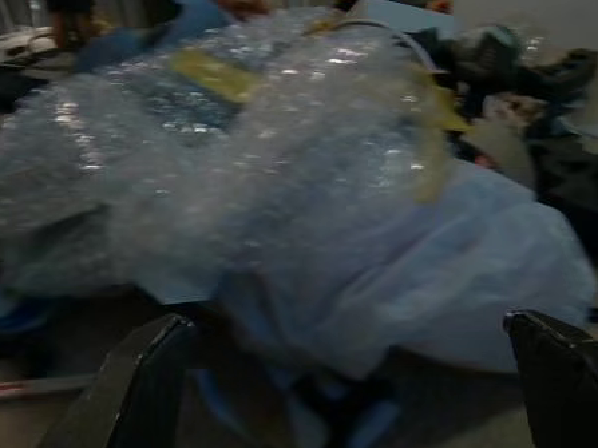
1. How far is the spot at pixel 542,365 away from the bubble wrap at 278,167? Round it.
The distance is about 12 centimeters.
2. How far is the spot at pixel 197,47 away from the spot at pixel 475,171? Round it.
The distance is about 13 centimeters.
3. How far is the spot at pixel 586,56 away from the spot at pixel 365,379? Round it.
The distance is about 52 centimeters.
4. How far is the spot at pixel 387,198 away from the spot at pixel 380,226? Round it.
The distance is about 1 centimeter.
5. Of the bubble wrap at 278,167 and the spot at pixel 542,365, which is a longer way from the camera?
I think the bubble wrap at 278,167.
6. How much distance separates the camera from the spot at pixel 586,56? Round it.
That's 59 centimeters.
